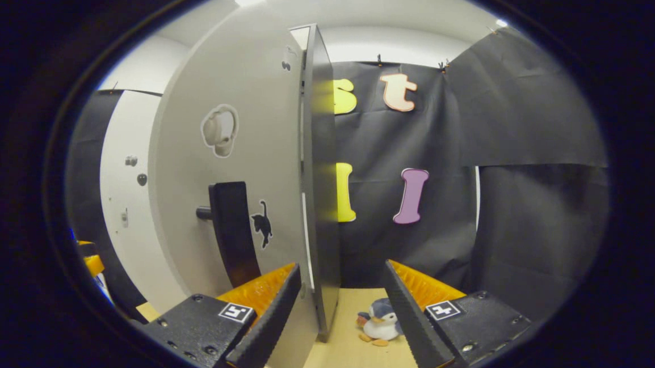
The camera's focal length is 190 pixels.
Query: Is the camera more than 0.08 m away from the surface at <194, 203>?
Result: yes
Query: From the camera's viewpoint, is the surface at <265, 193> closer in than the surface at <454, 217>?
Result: yes
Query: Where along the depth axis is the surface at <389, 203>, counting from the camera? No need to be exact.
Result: 0.82 m
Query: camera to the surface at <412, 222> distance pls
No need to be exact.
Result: 0.81 m
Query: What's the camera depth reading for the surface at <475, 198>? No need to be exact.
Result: 0.72 m
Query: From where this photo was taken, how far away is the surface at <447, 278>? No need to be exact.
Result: 0.74 m
